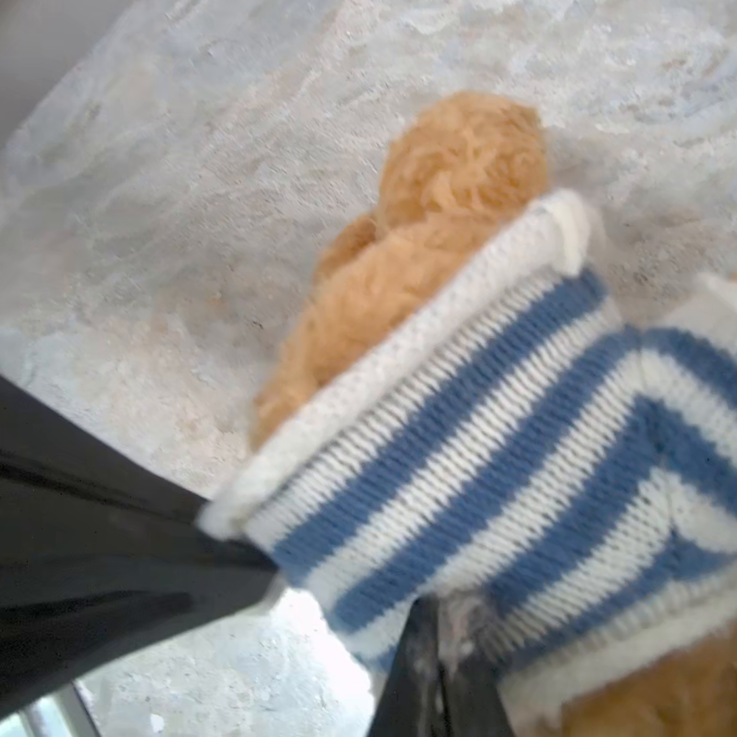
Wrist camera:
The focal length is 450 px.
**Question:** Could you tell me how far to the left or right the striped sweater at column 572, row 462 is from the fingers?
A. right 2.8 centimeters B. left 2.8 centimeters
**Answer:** A. right 2.8 centimeters

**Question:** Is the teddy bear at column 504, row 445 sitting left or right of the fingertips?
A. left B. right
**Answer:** B. right

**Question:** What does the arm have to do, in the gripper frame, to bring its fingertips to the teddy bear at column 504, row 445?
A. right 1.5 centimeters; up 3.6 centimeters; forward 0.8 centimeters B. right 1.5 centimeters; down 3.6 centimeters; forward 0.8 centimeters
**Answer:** A. right 1.5 centimeters; up 3.6 centimeters; forward 0.8 centimeters

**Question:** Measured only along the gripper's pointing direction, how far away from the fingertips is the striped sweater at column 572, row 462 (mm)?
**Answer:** 7 millimeters

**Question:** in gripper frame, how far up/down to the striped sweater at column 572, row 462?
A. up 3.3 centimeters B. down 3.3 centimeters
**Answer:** A. up 3.3 centimeters

